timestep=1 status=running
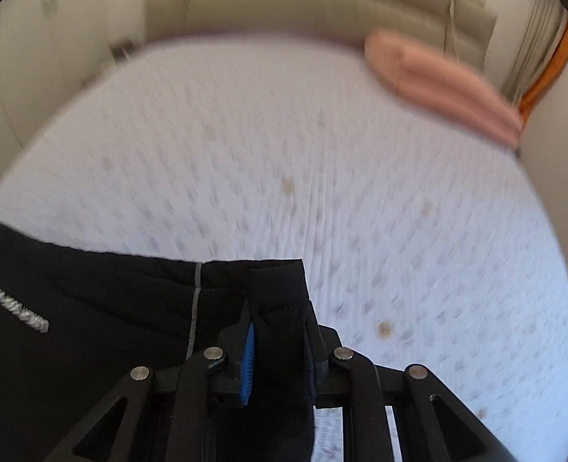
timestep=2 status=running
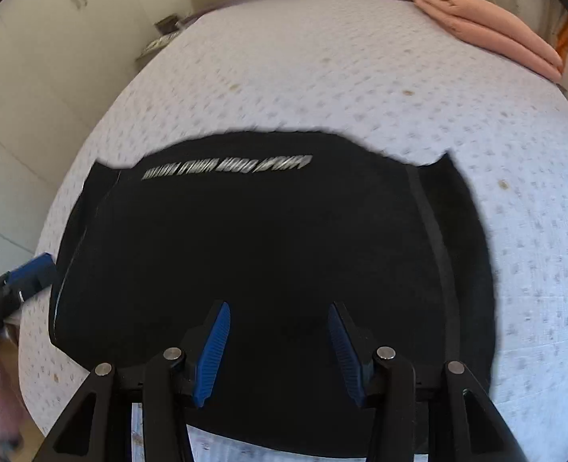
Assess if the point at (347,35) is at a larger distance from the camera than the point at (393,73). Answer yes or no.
yes
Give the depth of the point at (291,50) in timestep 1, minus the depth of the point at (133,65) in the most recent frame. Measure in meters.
-0.268 metres
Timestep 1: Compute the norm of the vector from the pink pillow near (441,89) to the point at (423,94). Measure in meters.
0.094 metres
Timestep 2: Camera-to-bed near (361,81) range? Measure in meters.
0.433 metres
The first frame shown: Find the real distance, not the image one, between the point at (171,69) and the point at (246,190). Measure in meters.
0.794 metres
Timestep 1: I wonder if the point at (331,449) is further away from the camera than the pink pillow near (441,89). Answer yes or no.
no
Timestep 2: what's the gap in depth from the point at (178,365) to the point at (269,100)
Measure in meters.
0.377 metres
